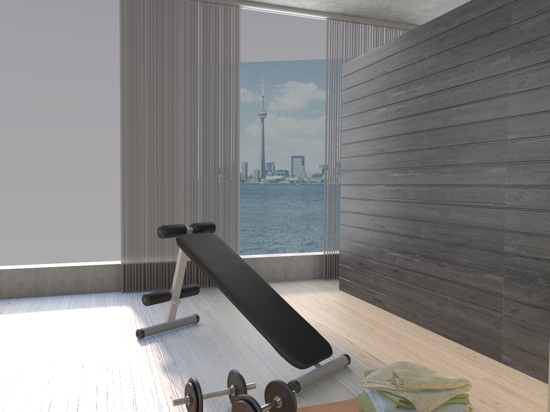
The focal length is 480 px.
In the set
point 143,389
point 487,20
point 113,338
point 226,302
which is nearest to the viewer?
point 143,389

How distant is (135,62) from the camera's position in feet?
14.1

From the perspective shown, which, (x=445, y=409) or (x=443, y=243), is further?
(x=443, y=243)

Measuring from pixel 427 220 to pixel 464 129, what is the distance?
69 centimetres

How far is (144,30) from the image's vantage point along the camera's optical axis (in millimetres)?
4352

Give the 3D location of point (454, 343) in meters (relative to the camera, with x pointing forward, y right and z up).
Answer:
(3.04, 1.14, -0.88)

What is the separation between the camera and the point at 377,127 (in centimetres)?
391

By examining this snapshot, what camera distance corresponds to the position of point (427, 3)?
4.59m

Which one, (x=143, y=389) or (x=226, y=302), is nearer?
(x=143, y=389)

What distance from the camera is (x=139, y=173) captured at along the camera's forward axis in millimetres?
4352

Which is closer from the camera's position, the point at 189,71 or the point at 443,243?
the point at 443,243

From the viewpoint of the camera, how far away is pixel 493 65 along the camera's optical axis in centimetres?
275

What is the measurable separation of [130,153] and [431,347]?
2995 millimetres

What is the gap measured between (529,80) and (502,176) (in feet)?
1.75

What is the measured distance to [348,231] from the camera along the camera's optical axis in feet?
14.4

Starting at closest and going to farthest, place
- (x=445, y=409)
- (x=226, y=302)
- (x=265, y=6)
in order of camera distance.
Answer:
(x=445, y=409), (x=226, y=302), (x=265, y=6)

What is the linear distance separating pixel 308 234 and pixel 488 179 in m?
31.3

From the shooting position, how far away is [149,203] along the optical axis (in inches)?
173

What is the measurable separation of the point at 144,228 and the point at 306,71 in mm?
30900

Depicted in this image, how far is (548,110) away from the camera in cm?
242

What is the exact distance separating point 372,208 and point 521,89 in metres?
1.65

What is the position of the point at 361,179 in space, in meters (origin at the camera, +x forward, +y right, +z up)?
(4.16, 0.76, 0.23)

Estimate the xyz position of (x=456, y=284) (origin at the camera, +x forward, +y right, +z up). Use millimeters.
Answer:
(3061, 1165, -502)
